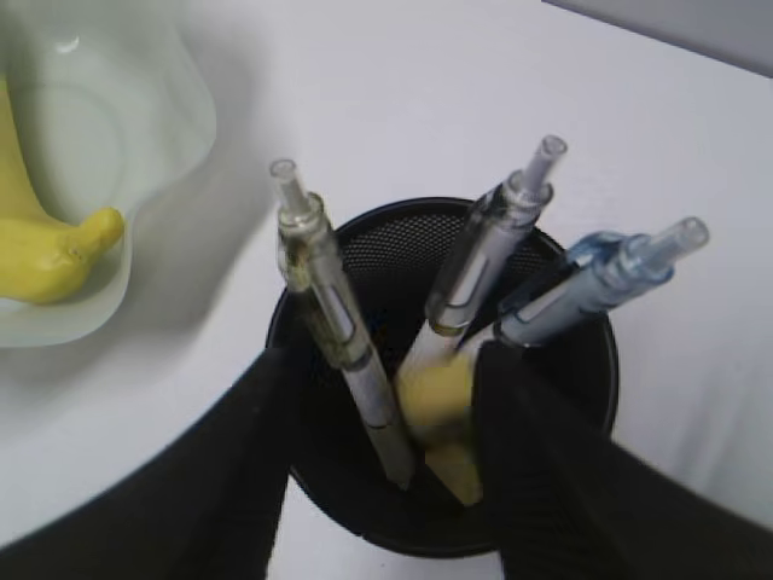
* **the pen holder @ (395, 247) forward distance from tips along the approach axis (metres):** 0.051
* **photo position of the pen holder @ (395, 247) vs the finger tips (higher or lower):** higher
